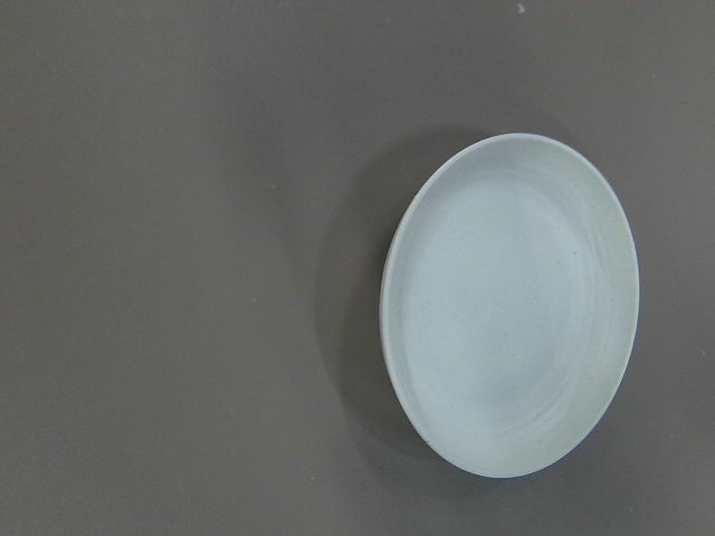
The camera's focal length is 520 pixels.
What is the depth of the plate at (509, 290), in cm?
31.0
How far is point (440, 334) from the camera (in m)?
0.305
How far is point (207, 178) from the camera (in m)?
0.238
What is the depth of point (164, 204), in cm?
23.1
